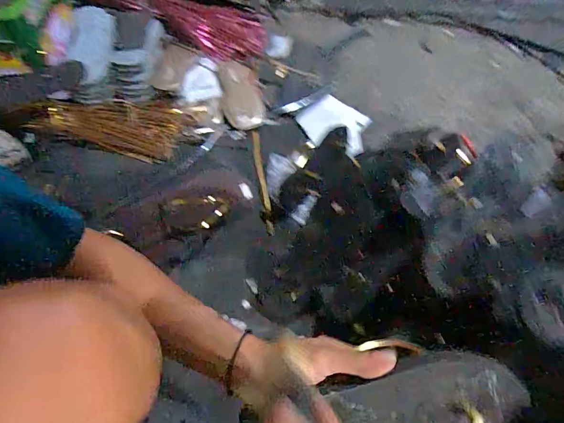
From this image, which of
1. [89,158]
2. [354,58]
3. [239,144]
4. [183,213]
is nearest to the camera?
[183,213]

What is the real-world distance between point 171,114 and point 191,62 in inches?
7.17

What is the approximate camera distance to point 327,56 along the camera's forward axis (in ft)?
3.452

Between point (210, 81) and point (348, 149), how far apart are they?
39.4 cm

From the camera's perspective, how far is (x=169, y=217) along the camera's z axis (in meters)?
0.625

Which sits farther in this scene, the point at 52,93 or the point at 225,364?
the point at 52,93

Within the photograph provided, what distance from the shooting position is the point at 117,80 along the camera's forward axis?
79.6cm

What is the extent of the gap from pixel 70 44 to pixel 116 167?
10.87 inches

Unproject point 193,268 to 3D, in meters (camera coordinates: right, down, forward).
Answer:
(-0.151, 0.097, 0.633)

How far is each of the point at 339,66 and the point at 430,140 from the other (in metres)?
0.404

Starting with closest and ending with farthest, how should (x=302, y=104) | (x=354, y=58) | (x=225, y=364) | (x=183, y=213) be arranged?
(x=225, y=364) → (x=183, y=213) → (x=302, y=104) → (x=354, y=58)

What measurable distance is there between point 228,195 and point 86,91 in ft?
1.255

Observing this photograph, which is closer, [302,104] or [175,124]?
[175,124]

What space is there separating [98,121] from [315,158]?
0.451 metres

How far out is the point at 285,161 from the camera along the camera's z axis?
0.746 m

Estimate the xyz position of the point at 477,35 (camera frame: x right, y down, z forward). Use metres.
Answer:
(0.531, -0.477, 1.008)

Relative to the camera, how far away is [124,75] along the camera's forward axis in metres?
0.794

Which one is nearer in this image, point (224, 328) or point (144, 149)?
point (224, 328)

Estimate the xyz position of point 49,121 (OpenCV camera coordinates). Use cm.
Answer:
(-45.9, -17.8, 73.3)

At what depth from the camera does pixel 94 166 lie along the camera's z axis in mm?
713

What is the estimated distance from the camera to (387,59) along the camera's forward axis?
1.129m

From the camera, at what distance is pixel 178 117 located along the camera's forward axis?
818mm

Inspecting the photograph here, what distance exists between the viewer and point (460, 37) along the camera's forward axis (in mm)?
1006
